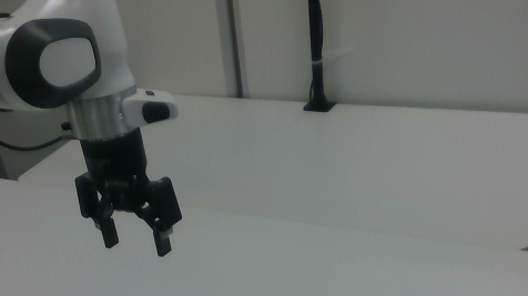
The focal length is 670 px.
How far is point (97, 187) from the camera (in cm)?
87.0
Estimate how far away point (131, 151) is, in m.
0.812
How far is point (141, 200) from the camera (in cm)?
84.1
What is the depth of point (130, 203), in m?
0.841
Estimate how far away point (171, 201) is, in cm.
83.2
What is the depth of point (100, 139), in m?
0.800
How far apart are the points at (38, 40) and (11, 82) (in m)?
0.050
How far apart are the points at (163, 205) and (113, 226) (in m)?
0.127
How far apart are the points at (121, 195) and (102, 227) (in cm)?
8.1
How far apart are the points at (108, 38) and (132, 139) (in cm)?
12.1
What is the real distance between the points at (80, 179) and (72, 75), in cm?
19.9
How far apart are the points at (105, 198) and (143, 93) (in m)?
0.145
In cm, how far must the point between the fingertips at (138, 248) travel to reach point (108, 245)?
4.5
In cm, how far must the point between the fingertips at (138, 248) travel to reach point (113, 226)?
5.0
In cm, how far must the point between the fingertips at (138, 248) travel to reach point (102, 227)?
5.6
